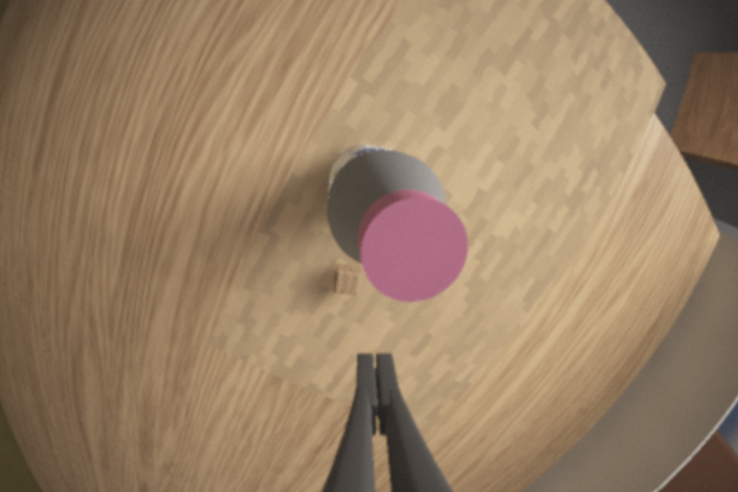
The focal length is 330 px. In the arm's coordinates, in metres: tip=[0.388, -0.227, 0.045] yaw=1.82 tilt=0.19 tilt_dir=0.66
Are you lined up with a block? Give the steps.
Block: pixel (347, 278)
Spot straight below the gripper: (355, 262)
Error right in the picture: about -0.008 m
Error up in the picture: about -0.005 m
Picture right, in the arm's axes = (cos(yaw), sin(yaw)) = (cos(1.82), sin(1.82)) = (-0.247, 0.969)
Picture up, in the arm's axes = (-sin(yaw), cos(yaw)) = (-0.969, -0.247)
Move = error right * picture right + error up * picture up = -0.008 * (-0.247, 0.969) + (-0.005) * (-0.969, -0.247) = (0.007, -0.007) m
Goal = tip + move = (0.388, -0.227) + (0.007, -0.007) = (0.395, -0.234) m
Distance to move = sqrt(0.007^2 + (-0.007)^2) = 0.010 m
Lined up (within 0.02 m)? 0.010 < 0.02, so yes
